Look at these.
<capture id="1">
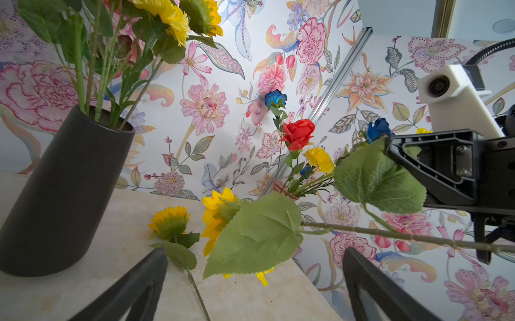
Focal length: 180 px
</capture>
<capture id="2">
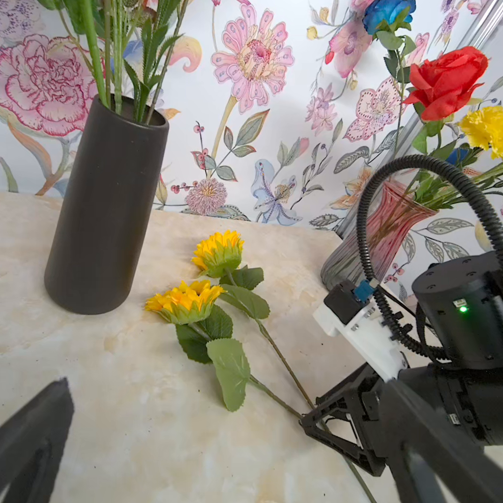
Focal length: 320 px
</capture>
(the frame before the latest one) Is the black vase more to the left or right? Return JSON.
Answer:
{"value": "left"}
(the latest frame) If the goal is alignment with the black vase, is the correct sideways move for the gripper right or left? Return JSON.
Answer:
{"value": "left"}
